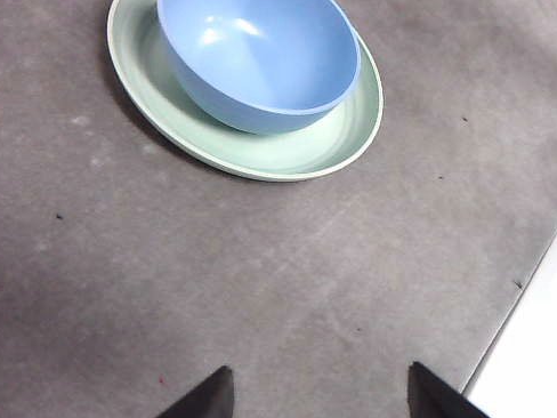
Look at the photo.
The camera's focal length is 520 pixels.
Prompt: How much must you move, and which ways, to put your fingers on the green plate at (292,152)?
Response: The move that takes the tool tip to the green plate at (292,152), in its own frame, is 2.3cm left, 0.9cm up and 27.5cm forward.

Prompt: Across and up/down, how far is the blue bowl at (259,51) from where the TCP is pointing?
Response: Centering the claw on the blue bowl at (259,51) means moving it 4.9cm left and 7.8cm up.

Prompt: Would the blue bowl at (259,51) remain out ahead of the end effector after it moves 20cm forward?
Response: yep

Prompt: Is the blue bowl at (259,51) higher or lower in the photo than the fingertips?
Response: In the photo, the blue bowl at (259,51) appears higher than the fingertips.

